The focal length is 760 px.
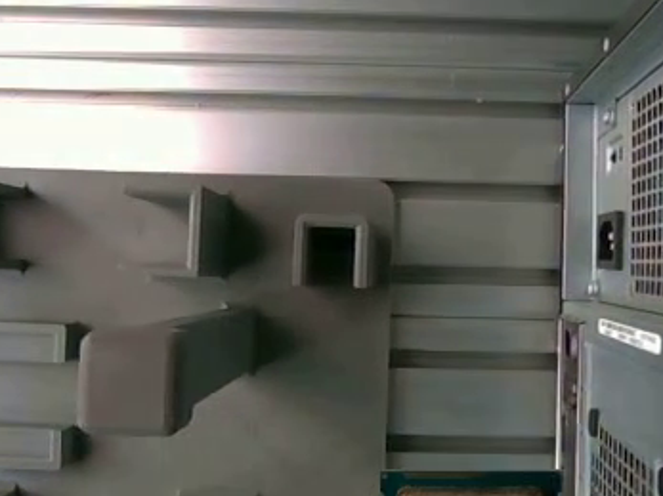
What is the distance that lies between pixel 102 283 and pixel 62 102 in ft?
0.29

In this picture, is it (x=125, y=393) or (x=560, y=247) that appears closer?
(x=125, y=393)

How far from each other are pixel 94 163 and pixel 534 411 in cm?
23.8

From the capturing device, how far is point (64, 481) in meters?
0.36

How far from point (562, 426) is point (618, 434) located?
3.51 inches

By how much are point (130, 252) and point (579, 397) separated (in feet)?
0.69

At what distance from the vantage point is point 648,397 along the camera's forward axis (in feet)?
0.69

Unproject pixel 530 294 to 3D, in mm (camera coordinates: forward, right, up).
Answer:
(348, 94, -22)

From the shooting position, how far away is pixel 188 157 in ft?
1.21

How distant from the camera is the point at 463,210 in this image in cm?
35.3

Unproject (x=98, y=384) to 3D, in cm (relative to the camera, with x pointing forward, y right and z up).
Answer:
(21.9, -6.4, -3.8)

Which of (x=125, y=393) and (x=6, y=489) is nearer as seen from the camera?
(x=125, y=393)

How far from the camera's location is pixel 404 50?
358mm

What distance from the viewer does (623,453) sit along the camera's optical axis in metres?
0.23

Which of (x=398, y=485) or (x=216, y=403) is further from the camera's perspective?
(x=216, y=403)

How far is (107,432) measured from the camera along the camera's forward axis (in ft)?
0.72

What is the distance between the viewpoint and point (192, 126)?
1.206ft

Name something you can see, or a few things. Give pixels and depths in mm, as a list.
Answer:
- grey fixture plate [85, 269]: 365 mm
